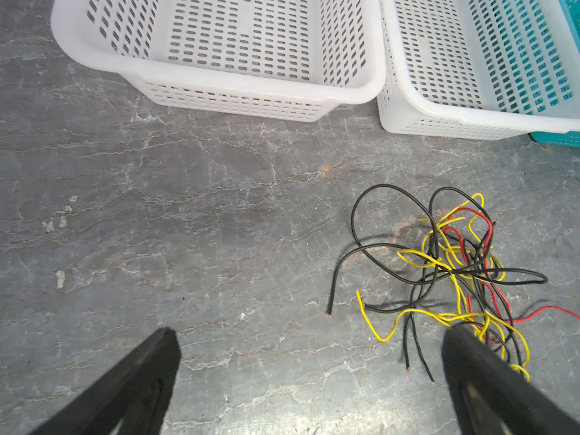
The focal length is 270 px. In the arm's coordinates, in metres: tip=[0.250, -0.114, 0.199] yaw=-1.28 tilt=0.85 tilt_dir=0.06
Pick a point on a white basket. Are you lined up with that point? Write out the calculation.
White basket: at (251, 34)
Spot straight below the gripper: (255, 315)
Gap right in the picture ≈ -0.023 m
Gap up in the picture ≈ 0.314 m
Picture right, in the arm's axes = (cos(yaw), sin(yaw)) = (cos(-1.28), sin(-1.28)) = (0.287, -0.958)
Picture up, in the arm's axes = (-sin(yaw), cos(yaw)) = (0.958, 0.287)
Move = gap right * picture right + gap up * picture up = -0.023 * (0.287, -0.958) + 0.314 * (0.958, 0.287) = (0.294, 0.112) m
Goal = tip + move = (0.250, -0.114) + (0.294, 0.112) = (0.544, -0.002) m
Length of the move = sqrt(0.294^2 + 0.112^2) = 0.315 m
Lined up (within 0.02 m)? 0.315 >= 0.02, so no
